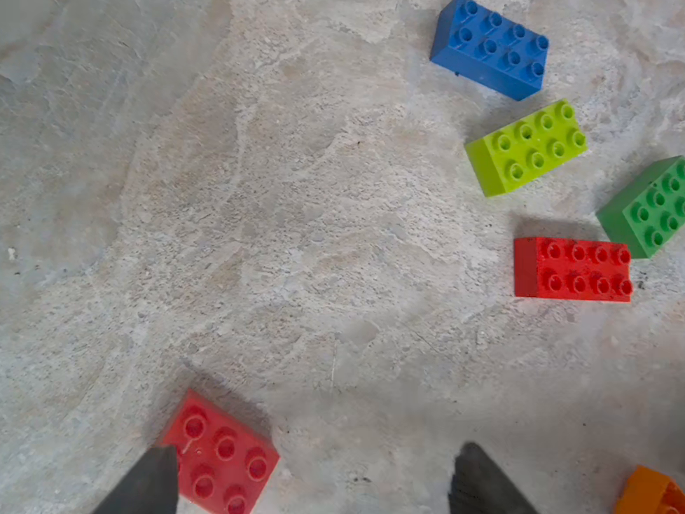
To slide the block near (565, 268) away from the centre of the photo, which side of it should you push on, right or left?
Left.
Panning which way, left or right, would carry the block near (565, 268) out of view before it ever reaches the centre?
Left.
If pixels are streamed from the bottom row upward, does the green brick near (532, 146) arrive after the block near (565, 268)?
Yes.
